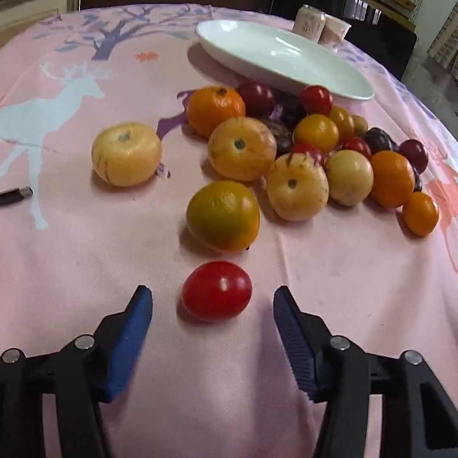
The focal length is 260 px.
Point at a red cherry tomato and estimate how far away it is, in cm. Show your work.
Location: (217, 292)
Edges: (192, 316), (240, 268)
Size in pixels = sqrt((240 - 192)^2 + (316 - 268)^2) = 68 px
True size ≈ 3.0 cm
Depth = focal length * true size / size in pixels = 260 * 3.0 / 68 = 11.5 cm
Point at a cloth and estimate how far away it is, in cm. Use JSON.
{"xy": [212, 419], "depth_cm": 9.4}
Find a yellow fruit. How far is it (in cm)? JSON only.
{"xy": [127, 151], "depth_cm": 13.8}
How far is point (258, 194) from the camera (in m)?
0.172
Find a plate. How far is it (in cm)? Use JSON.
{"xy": [272, 56], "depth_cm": 32.6}
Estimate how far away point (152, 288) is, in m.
0.125
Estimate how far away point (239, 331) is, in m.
0.120
